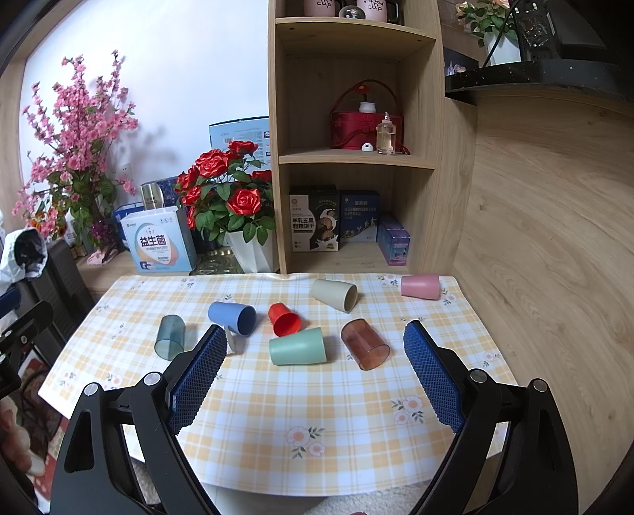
how far away is the spot at (216,397) from the camera in this shot
Report lengths in millimeters. Roughly is fine.

397 mm

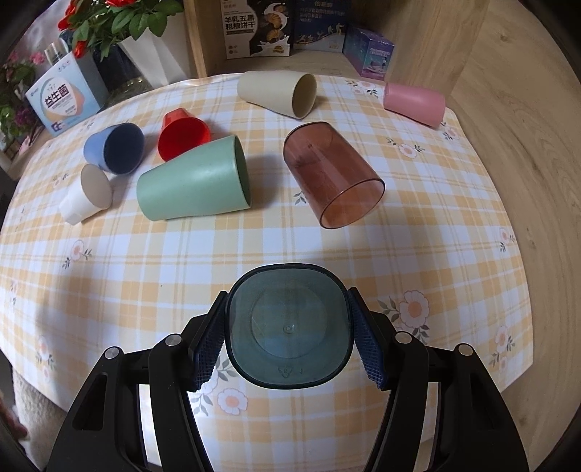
how far away is the spot at (451,292) from the camera in this shot
Report lengths in millimeters. Roughly is fine.

200 mm

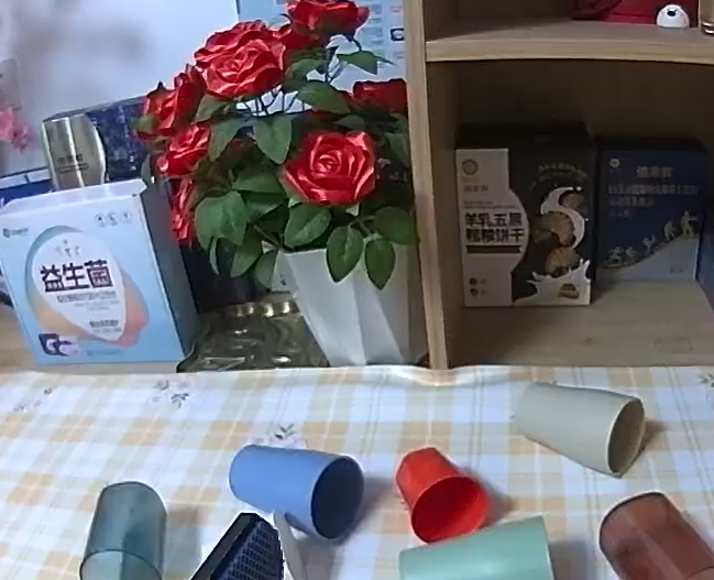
how far away is the spot at (492,507) from the camera in this shot
Report lengths in millimeters. Roughly is fine.

555 mm

